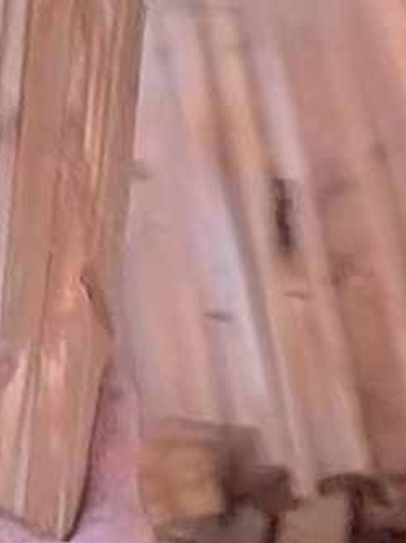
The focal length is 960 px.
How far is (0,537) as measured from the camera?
1.360 ft

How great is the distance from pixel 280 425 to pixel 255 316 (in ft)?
0.324

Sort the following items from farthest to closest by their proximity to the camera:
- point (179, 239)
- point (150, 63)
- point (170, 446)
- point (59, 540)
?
point (150, 63)
point (179, 239)
point (170, 446)
point (59, 540)

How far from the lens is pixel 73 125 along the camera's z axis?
0.482m

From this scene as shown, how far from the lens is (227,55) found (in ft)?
2.832

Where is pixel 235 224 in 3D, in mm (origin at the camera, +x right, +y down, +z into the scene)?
(27, -38, 822)

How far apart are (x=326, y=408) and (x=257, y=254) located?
5.68 inches

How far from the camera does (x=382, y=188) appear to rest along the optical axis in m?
0.840

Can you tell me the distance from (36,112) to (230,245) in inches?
13.64

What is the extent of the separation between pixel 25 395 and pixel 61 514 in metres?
0.057

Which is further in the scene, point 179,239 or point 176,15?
point 176,15

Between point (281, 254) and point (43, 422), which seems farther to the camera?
point (281, 254)

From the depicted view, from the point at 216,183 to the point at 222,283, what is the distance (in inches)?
3.76

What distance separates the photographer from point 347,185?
0.838m

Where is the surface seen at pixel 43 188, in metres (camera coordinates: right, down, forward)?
(-0.077, -0.039, 0.475)

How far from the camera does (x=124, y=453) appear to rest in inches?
17.91

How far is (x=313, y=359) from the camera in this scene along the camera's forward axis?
2.576 ft

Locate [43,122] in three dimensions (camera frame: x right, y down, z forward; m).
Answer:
(-0.078, -0.071, 0.484)

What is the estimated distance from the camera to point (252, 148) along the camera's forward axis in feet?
2.770

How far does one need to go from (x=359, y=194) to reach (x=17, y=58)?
0.411m

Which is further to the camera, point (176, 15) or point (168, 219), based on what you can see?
point (176, 15)

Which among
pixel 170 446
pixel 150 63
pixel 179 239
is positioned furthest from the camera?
pixel 150 63

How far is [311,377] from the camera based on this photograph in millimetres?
774
